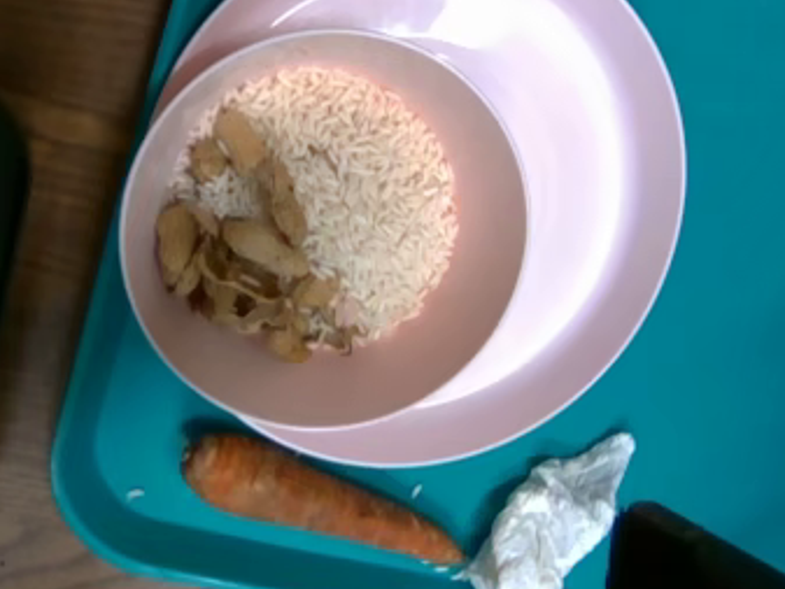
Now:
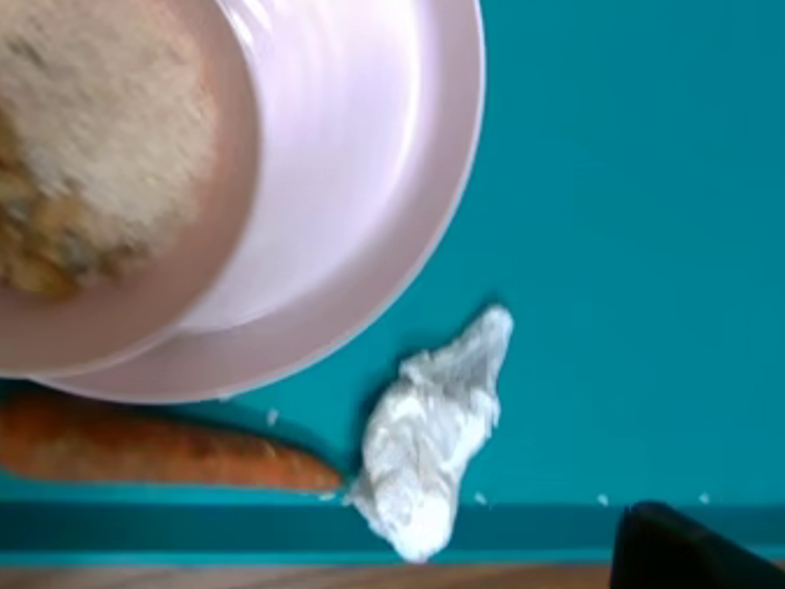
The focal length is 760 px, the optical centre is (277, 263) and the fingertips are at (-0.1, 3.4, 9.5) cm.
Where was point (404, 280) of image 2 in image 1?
[570, 399]
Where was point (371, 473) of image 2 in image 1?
[497, 557]
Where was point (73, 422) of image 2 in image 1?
[269, 466]
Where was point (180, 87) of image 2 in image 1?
[434, 205]
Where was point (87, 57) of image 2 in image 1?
[368, 167]
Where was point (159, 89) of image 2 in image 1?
[418, 204]
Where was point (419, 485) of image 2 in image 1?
[537, 576]
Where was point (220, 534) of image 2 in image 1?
[350, 587]
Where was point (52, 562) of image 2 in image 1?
[198, 584]
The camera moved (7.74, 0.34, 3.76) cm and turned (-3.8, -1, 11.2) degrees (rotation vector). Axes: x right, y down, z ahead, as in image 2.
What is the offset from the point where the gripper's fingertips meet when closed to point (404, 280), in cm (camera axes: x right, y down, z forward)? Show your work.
Match in image 1: (570, 399)
Lens distortion: small
Without the rotation = (570, 399) rotated by (3.8, 1, -11.2) degrees = (599, 288)
Shift in x = 599 - 404 = 195 px
Pixels from centre = 599 - 277 = 322 px
Depth = (focal length · move right - pixels from centre · move ahead) / shift = (760 · 7.74 - 322 · 3.76) / 195 = (5882.4 - 1210.72) / 195 = 4671.68 / 195 = 24.0 cm
Right of the camera = (x - centre x) · depth / focal length = (404 - 277) · 24.0 / 760 = 4.0 cm
Down from the camera = (y - centre y) · depth / focal length = (280 - 263) · 24.0 / 760 = 0.5 cm
Offset = (right, down, depth) - fingertips = (4.0, 0.5, 24.0) - (-0.1, 3.4, 9.5) = (4.1, -2.9, 14.5) cm
Between the fingers? no
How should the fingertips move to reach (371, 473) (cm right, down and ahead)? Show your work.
Match in image 1: (497, 557)
Lens distortion: small
Without the rotation = (497, 557) rotated by (3.8, 1, -11.2) degrees = (554, 454)
Shift in x = 554 - 371 = 183 px
Pixels from centre = 554 - 277 = 277 px
Depth = (focal length · move right - pixels from centre · move ahead) / shift = (760 · 7.74 - 277 · 3.76) / 183 = (5882.4 - 1041.52) / 183 = 4840.88 / 183 = 26.5 cm
Right of the camera = (x - centre x) · depth / focal length = (371 - 277) · 26.5 / 760 = 3.3 cm
Down from the camera = (y - centre y) · depth / focal length = (473 - 263) · 26.5 / 760 = 7.3 cm
Offset = (right, down, depth) - fingertips = (3.3, 7.3, 26.5) - (-0.1, 3.4, 9.5) = (3.4, 3.9, 17.0) cm
Between the fingers? no
